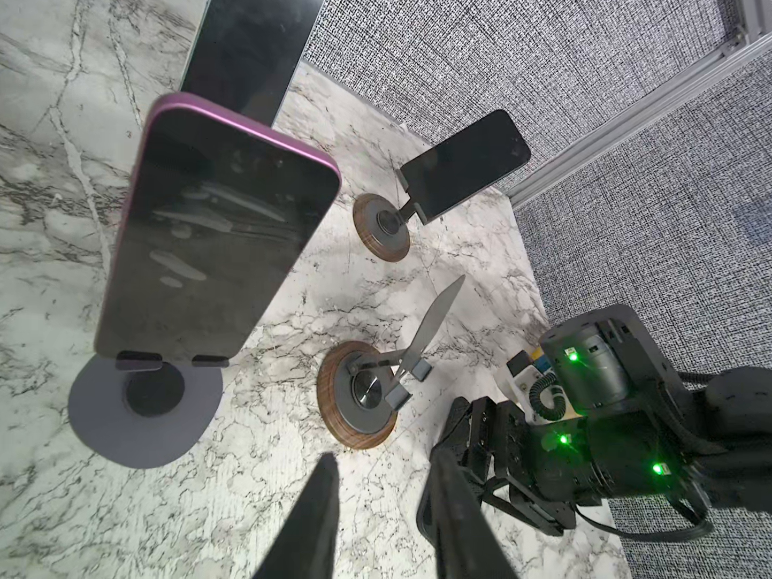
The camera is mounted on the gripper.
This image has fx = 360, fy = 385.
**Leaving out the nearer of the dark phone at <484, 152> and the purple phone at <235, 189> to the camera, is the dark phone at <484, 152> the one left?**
yes

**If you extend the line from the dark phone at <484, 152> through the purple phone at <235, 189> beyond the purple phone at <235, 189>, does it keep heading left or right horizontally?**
left

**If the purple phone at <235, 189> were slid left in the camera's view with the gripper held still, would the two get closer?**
no

